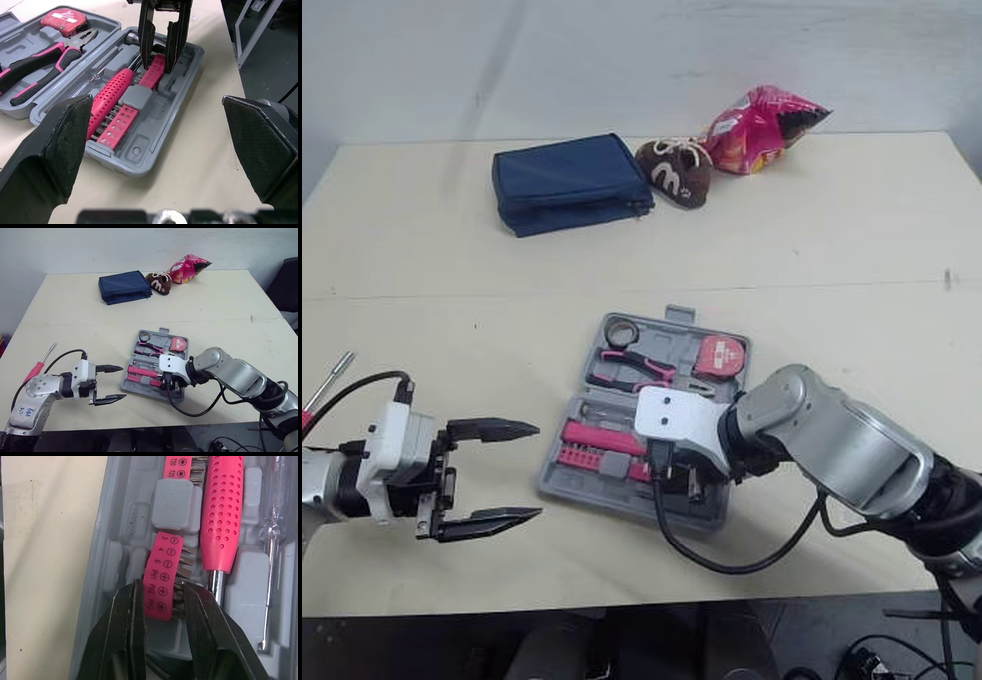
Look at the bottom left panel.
the pink bit strip at x=162, y=582 breadth ... 1.6 centimeters
the pink bit strip at x=162, y=582 span ... 4.7 centimeters
